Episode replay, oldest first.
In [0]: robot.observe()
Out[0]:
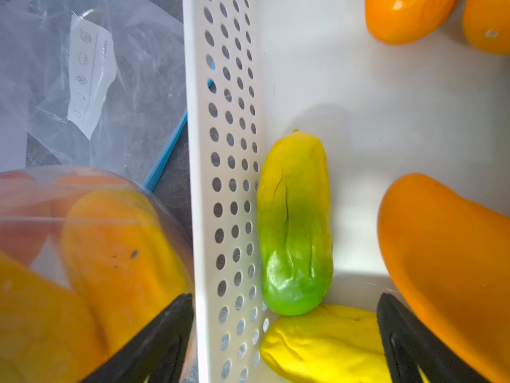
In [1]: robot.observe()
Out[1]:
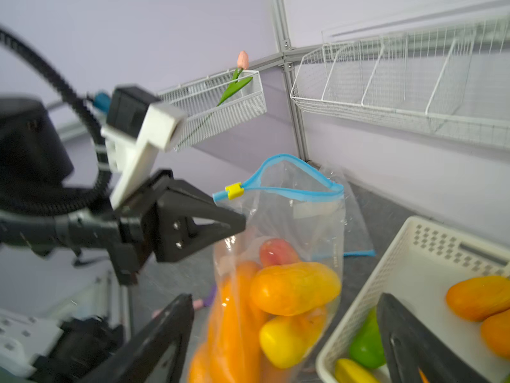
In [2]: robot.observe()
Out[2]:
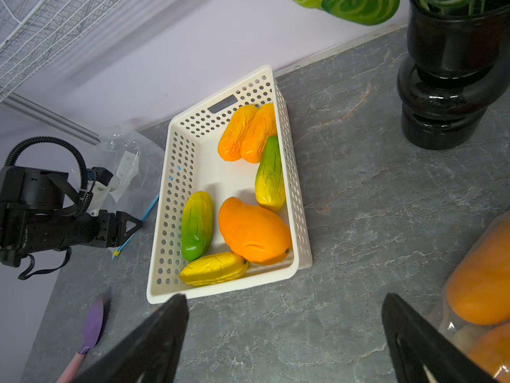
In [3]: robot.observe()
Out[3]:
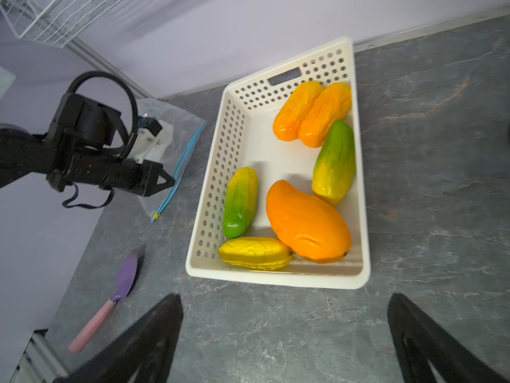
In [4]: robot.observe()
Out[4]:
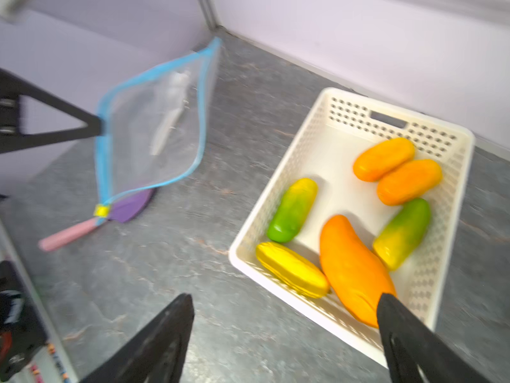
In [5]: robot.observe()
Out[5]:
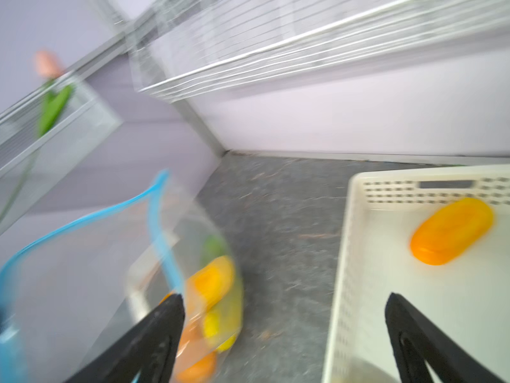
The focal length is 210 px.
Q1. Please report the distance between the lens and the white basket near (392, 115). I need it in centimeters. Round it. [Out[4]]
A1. 38 cm

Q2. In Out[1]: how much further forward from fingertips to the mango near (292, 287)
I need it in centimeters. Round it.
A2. 9 cm

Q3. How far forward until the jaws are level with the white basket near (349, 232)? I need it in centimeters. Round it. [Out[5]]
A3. 19 cm

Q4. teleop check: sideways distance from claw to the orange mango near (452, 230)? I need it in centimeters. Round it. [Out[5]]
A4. Right: 22 cm

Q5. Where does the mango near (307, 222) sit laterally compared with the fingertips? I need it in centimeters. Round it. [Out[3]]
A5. Right: 3 cm

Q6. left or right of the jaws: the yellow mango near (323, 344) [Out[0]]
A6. Right

